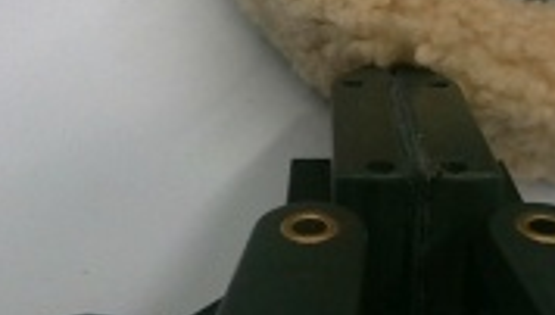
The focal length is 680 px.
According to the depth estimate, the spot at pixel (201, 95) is 124 millimetres from the camera.
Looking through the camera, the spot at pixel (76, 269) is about 108 millimetres away.
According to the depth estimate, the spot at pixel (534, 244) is 68 millimetres from the camera.
